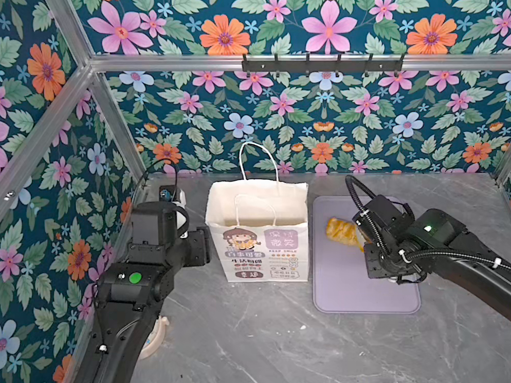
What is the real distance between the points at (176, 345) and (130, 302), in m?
0.47
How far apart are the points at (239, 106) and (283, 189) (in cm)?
35.3
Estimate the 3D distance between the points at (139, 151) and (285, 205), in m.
0.60
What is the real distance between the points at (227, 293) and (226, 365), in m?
0.18
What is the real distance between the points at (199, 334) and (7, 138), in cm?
57.6
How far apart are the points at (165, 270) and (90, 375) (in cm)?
15.2
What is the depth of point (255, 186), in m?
0.86
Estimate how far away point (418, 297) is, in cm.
95.0
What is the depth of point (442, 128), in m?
1.13
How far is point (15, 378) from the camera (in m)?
0.76
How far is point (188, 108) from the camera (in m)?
1.08
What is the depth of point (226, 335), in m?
0.91
